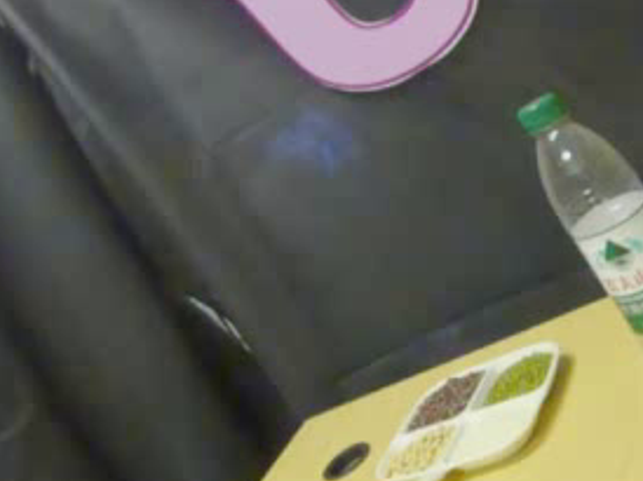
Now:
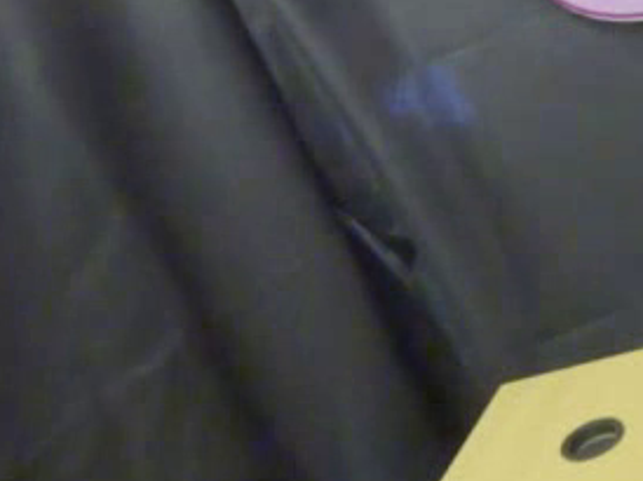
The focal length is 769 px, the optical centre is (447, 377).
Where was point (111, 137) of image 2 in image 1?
out of view
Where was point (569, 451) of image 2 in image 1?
[329, 472]
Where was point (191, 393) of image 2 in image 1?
[46, 448]
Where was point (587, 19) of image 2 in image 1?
[341, 92]
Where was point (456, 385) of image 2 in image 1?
[280, 422]
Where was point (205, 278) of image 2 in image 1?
[52, 351]
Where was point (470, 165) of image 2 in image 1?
[263, 230]
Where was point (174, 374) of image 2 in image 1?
[31, 434]
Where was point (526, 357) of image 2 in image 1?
[331, 393]
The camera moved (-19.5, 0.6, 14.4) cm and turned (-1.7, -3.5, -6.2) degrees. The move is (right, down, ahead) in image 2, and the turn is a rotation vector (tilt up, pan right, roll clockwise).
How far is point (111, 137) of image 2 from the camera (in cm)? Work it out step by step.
Match in image 1: out of view, so can't triangulate
Depth by eye ≈ 75.6 cm
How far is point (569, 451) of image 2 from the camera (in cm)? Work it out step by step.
Match in image 1: (329, 472)
Lens distortion: too large to triangulate
Depth by eye ≈ 65.0 cm
